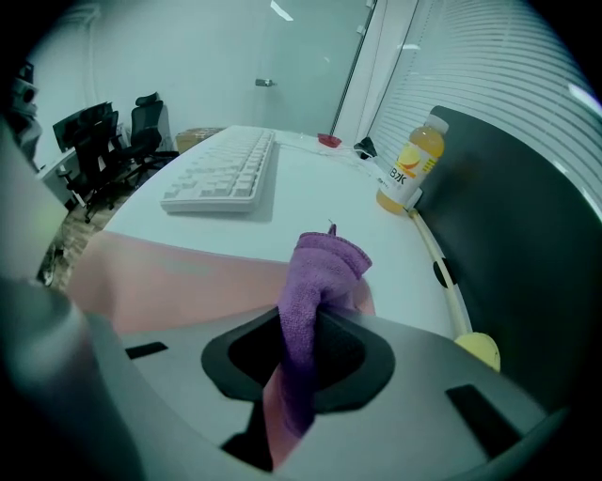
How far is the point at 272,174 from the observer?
0.26 m

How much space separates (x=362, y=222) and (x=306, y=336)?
0.20 m

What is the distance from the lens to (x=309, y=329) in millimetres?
84

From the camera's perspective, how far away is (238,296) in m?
0.12

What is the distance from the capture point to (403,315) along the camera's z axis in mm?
136

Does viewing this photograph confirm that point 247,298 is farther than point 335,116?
No

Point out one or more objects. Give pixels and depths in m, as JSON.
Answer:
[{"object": "cloth", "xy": [315, 273], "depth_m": 0.096}]

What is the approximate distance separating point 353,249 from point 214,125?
2.21 m

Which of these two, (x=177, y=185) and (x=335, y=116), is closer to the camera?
(x=177, y=185)

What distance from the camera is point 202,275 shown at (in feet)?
0.39

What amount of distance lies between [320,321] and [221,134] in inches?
22.52

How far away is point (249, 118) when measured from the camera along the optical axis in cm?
132.1

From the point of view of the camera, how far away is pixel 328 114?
47.81 inches

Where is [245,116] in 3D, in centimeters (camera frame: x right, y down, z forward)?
(-65.5, -140.8, 130.1)

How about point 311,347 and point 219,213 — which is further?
point 219,213

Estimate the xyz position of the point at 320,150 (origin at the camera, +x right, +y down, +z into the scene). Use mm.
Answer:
(57, -278, 412)

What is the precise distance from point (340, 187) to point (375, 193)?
9.9cm

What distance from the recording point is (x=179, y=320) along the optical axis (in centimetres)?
8.9
